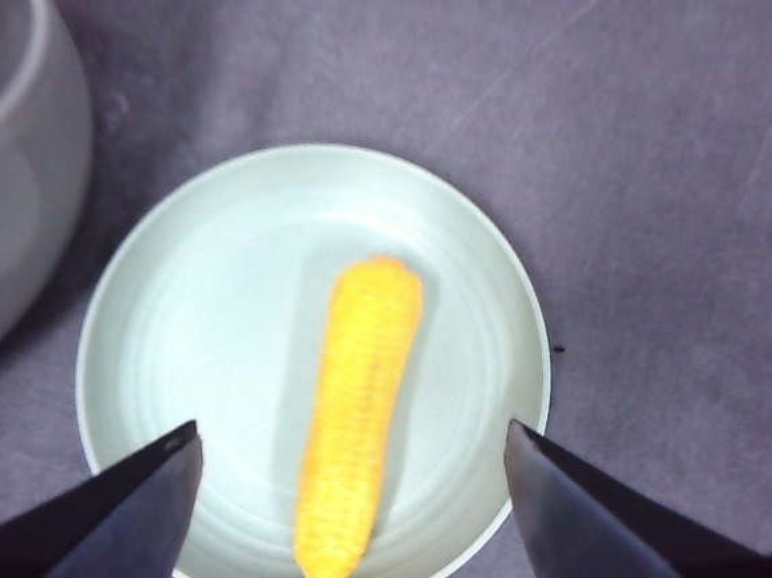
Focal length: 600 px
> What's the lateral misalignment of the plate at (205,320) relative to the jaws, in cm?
7.0cm to the left
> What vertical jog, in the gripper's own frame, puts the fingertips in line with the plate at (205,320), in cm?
3.0cm down
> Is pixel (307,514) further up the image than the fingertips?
no
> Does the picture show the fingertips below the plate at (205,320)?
yes
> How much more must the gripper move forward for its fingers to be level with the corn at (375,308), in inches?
4.6in
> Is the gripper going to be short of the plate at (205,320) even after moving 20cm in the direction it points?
no
